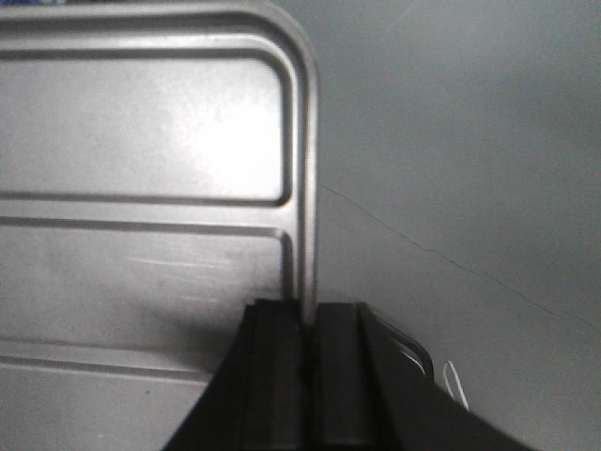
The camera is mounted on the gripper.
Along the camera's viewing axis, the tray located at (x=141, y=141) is 119 millimeters out.
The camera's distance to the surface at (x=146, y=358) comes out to 135 millimeters.
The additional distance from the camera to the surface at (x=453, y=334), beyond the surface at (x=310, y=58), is 845 millimeters.
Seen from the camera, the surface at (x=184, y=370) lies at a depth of 135 millimeters.
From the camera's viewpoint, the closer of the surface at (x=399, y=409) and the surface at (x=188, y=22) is the surface at (x=399, y=409).
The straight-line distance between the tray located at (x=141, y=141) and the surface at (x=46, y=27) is 33 millimeters.
